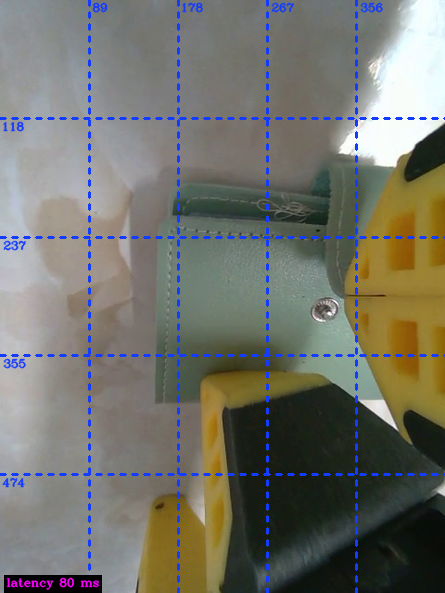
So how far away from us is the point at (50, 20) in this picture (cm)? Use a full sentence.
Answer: Along the camera's viewing axis, the point at (50, 20) is 8.0 centimeters out.
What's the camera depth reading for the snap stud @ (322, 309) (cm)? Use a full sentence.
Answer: The camera depth at the snap stud @ (322, 309) is 11.5 centimeters.
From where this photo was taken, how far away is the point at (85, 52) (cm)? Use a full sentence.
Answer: The camera's distance to the point at (85, 52) comes out to 8.4 centimeters.
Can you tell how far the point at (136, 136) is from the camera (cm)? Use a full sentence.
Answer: In this image, the depth of the point at (136, 136) is roughly 9.5 centimeters.
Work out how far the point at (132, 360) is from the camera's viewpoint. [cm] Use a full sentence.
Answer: The estimated depth of the point at (132, 360) from the camera is 13.3 centimeters.
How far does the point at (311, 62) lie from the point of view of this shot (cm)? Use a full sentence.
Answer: The camera sees the point at (311, 62) at a depth of 9.3 centimeters.
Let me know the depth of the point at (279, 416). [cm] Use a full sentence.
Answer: From the lens, the point at (279, 416) is about 9.0 centimeters away.
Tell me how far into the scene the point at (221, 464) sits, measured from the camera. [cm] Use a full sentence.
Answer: The point at (221, 464) sits 8.8 centimeters from the camera.
